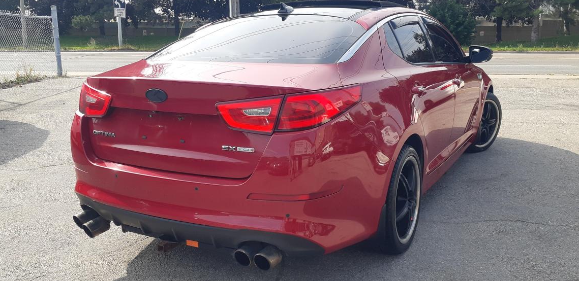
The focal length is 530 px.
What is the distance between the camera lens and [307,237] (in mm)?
2571

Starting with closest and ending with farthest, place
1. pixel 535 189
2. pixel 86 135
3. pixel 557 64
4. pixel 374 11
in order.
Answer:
1. pixel 86 135
2. pixel 374 11
3. pixel 535 189
4. pixel 557 64

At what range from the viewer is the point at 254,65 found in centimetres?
292

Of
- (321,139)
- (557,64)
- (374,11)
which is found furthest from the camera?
(557,64)

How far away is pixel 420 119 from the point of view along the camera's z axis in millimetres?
3498

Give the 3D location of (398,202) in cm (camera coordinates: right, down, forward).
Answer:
(70, 40, 339)

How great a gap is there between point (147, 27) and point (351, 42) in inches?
2079

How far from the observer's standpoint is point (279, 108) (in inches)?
98.4

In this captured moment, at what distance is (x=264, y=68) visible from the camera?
284cm

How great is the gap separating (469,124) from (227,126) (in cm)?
319

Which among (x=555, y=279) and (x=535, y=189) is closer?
(x=555, y=279)

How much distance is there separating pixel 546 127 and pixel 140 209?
20.2ft

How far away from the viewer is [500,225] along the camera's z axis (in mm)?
3857

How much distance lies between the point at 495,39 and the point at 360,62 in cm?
4510

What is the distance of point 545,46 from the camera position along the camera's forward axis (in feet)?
109

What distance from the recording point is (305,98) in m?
2.52

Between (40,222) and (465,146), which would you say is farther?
(465,146)

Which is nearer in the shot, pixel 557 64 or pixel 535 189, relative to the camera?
pixel 535 189

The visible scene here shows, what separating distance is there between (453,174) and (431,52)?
1479mm

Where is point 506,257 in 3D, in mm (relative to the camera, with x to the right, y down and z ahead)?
(1373, 744, 3337)

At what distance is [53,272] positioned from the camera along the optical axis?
3178mm

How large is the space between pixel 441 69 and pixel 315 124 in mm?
2028

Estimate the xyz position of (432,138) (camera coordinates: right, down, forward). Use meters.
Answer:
(1.04, -0.01, 3.83)
